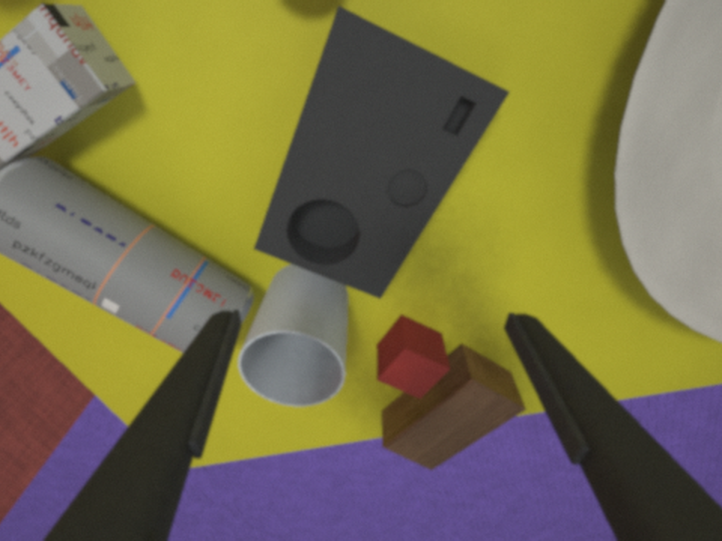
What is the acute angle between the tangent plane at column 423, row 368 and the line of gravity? 90°
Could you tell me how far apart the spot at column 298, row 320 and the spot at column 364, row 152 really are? 0.085 metres
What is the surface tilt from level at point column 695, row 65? 29°
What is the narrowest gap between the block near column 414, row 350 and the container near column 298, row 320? 0.032 metres
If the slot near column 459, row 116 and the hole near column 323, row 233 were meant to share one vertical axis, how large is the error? 0.082 metres
